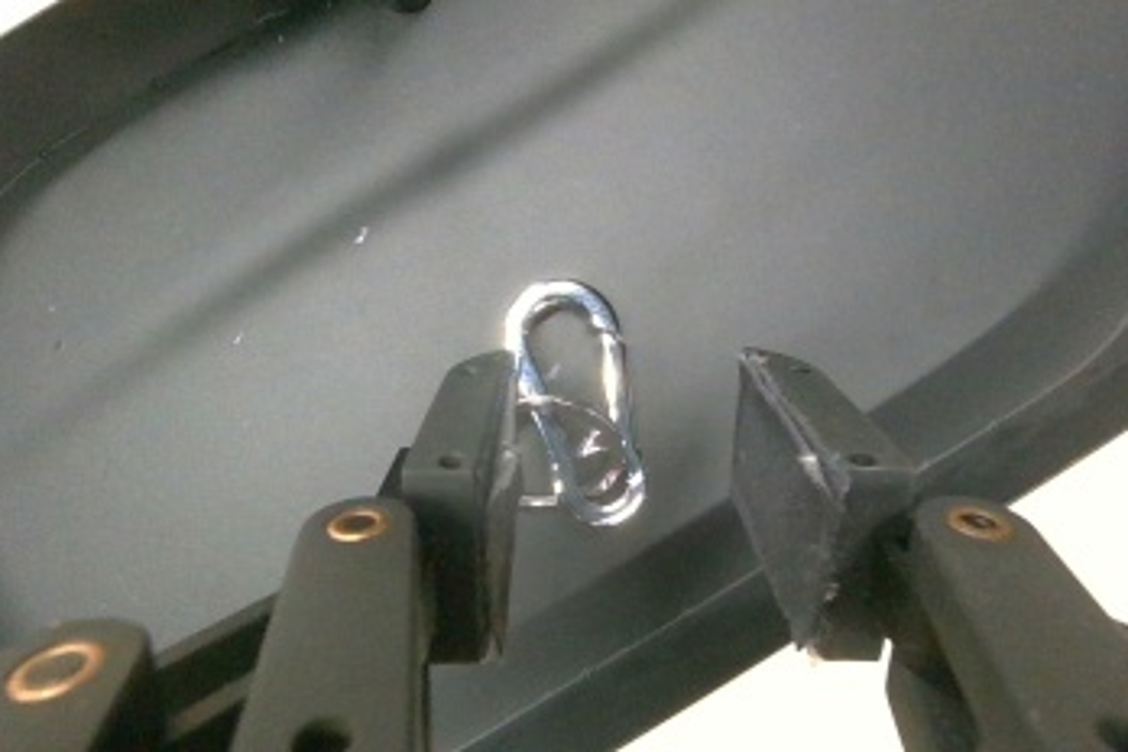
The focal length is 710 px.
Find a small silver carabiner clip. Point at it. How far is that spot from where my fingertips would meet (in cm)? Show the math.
Where the fingertips would meet: pixel (621, 410), depth ~ 11.4 cm
Small silver carabiner clip: pixel (601, 507), depth ~ 14.3 cm
Forward = object depth - fingertip depth = 14.3 - 11.4 = 2.9 cm
Right of the fingertips ~ -0.1 cm
Down from the fingertips ~ 2.2 cm
Straight-line distance = sqrt(forward**2 + right**2 + down**2) = sqrt(2.9**2 + (-0.1)**2 + 2.2**2) = 3.6 cm
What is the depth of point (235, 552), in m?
0.142
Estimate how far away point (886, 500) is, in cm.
7.2
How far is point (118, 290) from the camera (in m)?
0.143
